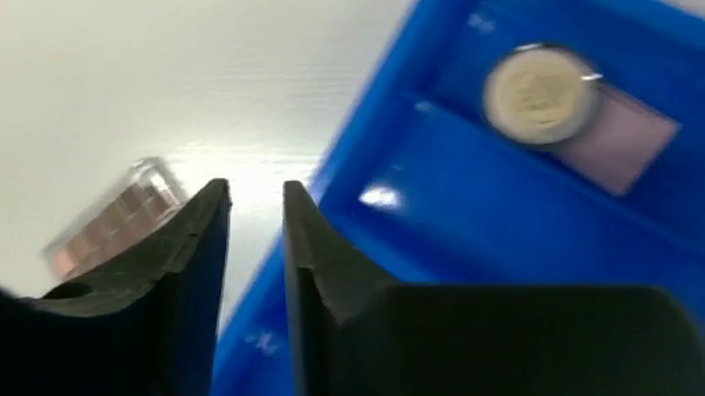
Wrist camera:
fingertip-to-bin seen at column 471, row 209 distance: 236 millimetres
